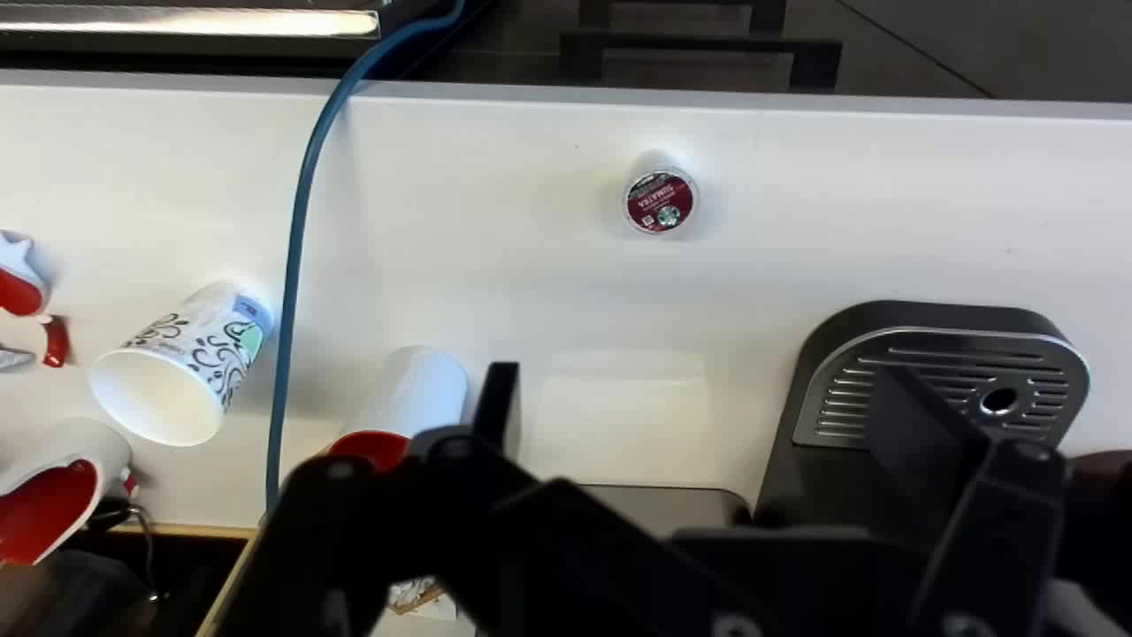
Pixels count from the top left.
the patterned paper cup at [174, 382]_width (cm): 8
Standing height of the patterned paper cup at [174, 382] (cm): 11
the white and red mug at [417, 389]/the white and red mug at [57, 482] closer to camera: white and red mug at [417, 389]
